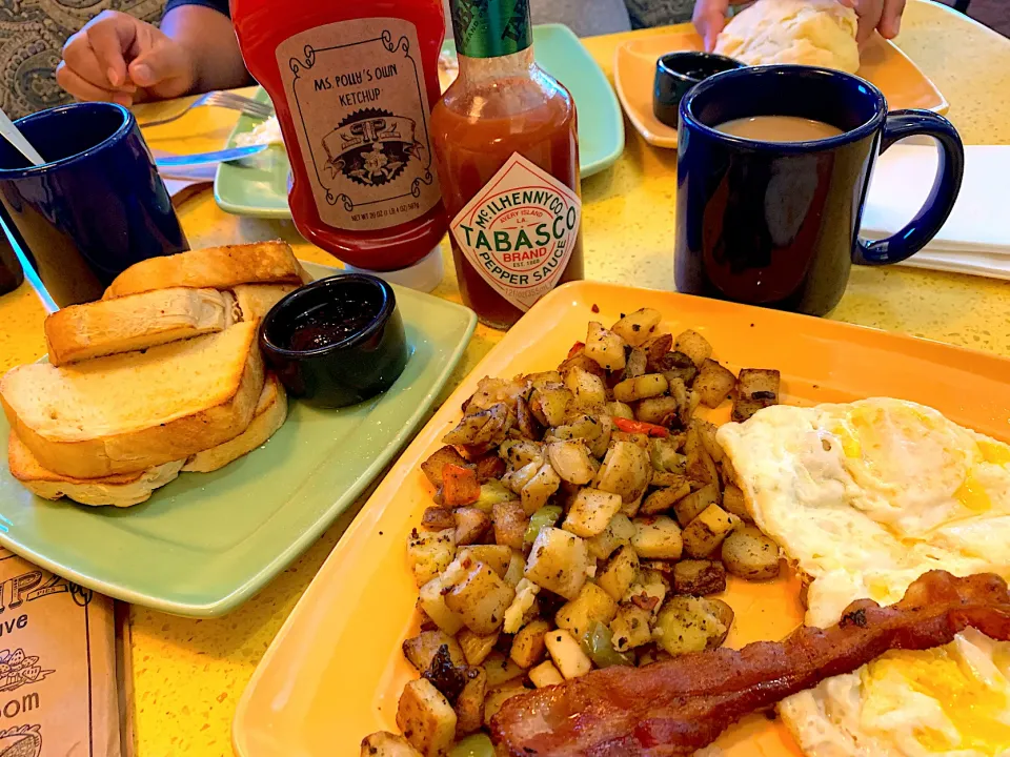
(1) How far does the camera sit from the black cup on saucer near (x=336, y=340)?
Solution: 39.8 cm
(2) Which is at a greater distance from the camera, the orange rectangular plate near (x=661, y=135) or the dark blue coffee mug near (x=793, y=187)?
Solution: The orange rectangular plate
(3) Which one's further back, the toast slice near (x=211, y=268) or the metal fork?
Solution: The metal fork
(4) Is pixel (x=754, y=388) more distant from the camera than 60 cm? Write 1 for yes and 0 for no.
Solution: 0
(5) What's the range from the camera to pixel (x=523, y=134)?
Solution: 38.2 cm
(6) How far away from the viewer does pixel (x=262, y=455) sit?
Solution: 38.7 cm
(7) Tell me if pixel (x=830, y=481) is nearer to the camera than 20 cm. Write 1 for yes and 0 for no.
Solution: 0
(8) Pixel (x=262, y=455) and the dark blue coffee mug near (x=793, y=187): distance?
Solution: 23.7 cm
